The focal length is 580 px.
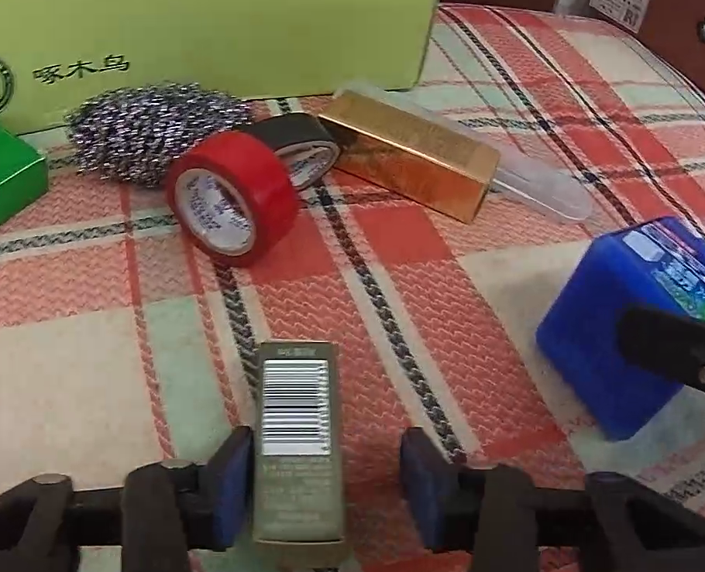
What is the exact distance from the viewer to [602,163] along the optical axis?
1.011 ft

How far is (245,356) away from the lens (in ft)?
0.61

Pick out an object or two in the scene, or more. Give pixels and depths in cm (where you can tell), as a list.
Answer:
- steel scourer (152, 126): 20.5 cm
- barcode (299, 443): 13.6 cm
- clear plastic case (543, 184)
- gold box (415, 153): 24.0 cm
- light green open box (159, 10): 22.7 cm

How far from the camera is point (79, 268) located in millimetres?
199

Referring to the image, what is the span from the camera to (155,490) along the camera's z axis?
0.09m

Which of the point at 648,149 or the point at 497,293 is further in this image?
the point at 648,149

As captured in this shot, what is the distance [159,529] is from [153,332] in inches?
4.61

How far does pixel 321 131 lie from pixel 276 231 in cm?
6.1

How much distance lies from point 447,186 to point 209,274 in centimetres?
10.7

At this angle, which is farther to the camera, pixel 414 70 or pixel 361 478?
pixel 414 70

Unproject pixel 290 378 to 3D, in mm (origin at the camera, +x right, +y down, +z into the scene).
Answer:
(-16, 24, 149)

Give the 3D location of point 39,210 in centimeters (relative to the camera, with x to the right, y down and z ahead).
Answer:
(-13.0, -3.2, 21.5)

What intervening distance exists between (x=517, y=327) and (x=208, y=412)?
0.12m

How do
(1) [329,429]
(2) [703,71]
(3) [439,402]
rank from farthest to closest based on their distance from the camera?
1. (2) [703,71]
2. (3) [439,402]
3. (1) [329,429]

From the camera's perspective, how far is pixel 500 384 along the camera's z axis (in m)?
0.19

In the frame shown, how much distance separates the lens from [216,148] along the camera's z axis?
185 mm

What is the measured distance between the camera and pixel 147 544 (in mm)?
72

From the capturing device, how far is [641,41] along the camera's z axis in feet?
1.50
